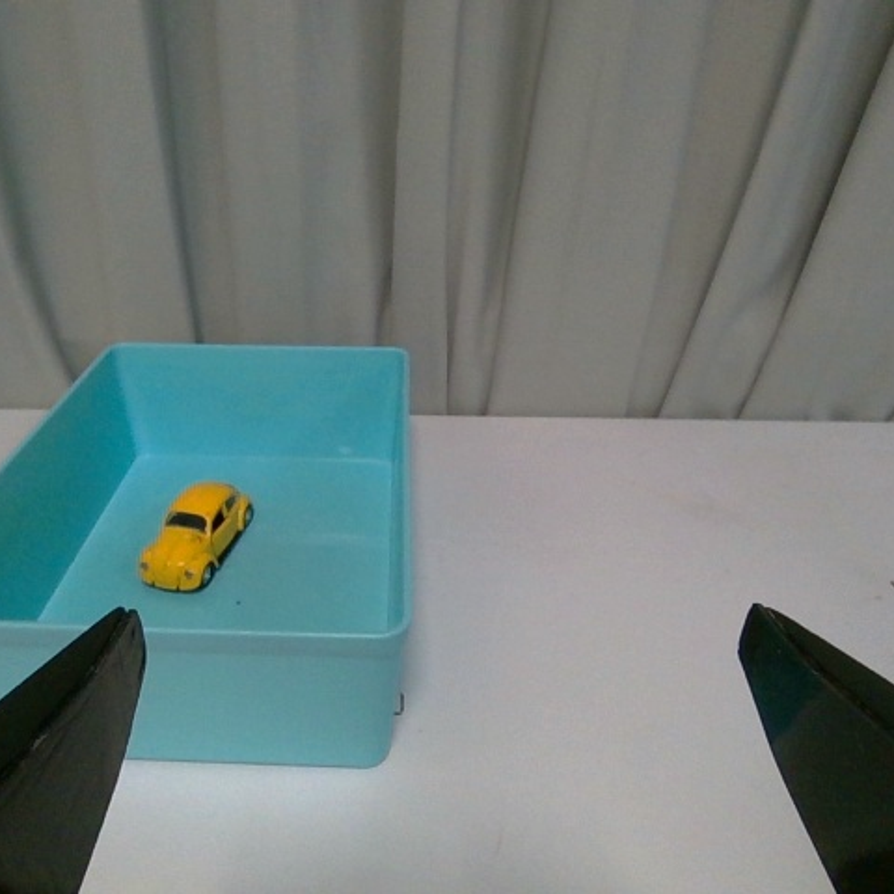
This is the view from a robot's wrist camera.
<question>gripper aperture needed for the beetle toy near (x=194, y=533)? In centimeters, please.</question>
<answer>Around 4.3 cm, I'd say.</answer>
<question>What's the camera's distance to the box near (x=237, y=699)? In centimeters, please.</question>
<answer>Depth: 34.5 cm.</answer>
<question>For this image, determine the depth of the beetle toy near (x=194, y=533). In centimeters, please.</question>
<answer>Around 47.2 cm.</answer>
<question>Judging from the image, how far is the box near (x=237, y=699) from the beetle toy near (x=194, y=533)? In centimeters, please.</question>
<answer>My estimate is 15.0 cm.</answer>
